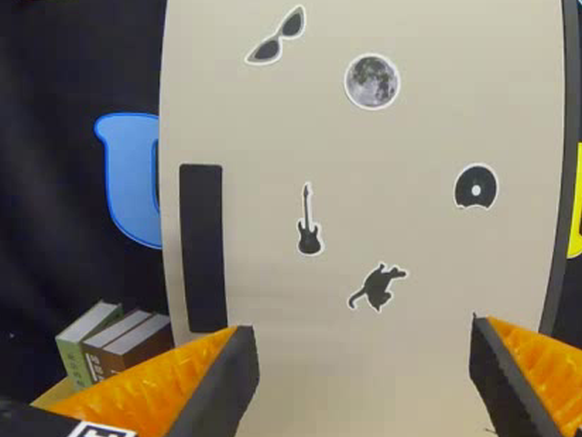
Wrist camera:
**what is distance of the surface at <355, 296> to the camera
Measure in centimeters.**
36.3 centimeters

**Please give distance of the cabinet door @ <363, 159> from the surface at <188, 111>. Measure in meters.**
0.134 meters

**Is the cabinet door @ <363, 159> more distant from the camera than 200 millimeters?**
yes

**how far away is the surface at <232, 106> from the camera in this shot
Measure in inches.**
12.2 inches

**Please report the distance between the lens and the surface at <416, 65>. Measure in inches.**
12.9 inches

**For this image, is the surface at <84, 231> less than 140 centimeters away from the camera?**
yes

